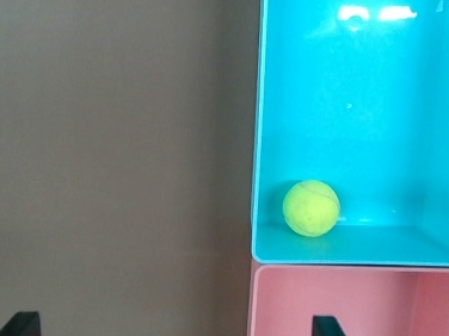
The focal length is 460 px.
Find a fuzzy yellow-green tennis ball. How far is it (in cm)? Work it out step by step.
Location: (312, 204)
Endpoints: (283, 208), (339, 208)
Size in the image = 339 - 283 = 56 px
Physical size ≈ 6.5 cm
Distance = focal length · physical size / size in the image = 460 · 6.5 / 56 = 53.4 cm
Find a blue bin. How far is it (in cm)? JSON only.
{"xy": [383, 37], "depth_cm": 54.5}
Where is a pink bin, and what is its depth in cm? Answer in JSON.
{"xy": [403, 316], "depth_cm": 60.7}
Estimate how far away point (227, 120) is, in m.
0.558
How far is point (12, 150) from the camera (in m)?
0.558
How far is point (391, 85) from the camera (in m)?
0.556
